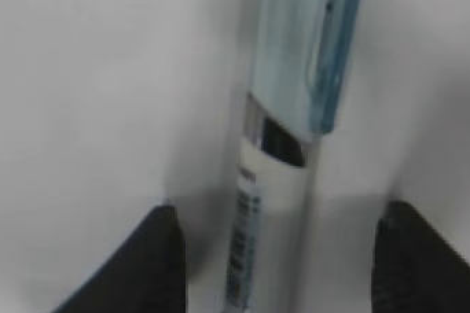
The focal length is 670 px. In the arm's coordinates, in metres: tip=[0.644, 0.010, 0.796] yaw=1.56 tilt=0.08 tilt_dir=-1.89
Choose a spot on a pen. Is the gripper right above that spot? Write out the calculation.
Pen: pixel (293, 151)
Spot straight below the gripper: (275, 224)
Gap right in the image ≈ 0.004 m
Gap up in the image ≈ 0.018 m
Image right, in the arm's axes = (cos(yaw), sin(yaw)) = (cos(1.56), sin(1.56)) = (0.011, 1.000)
Image up, in the arm's axes = (-sin(yaw), cos(yaw)) = (-1.000, 0.011)
Move = gap right · image right + gap up · image up = 0.004 · (0.011, 1.000) + 0.018 · (-1.000, 0.011) = (-0.018, 0.004) m
New position = tip + move = (0.644, 0.010) + (-0.018, 0.004) = (0.626, 0.014) m
Length of the move = √((-0.018)² + 0.004²) = 0.018 m
Lined up (within 0.02 m)? 0.018 < 0.02, so yes
